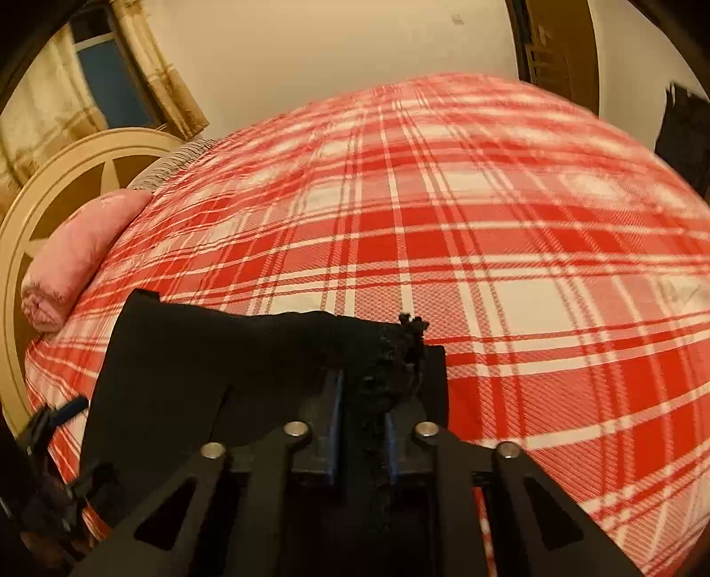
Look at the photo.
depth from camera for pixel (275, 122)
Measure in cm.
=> 88.1 centimetres.
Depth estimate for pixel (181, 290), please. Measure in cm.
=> 28.0 centimetres.
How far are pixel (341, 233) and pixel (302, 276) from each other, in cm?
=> 5.6 centimetres.
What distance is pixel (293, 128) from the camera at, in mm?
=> 663 millimetres.
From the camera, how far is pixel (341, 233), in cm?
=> 23.9 centimetres.
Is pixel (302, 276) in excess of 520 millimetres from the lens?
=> Nope.
